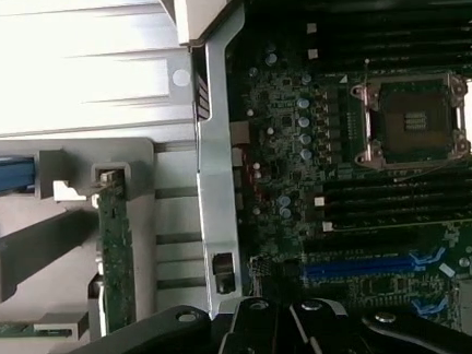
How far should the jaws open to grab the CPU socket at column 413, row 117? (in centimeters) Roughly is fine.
8 centimeters
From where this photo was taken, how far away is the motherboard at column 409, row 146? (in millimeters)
351 millimeters
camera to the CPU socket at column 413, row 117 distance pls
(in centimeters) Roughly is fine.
35 centimeters
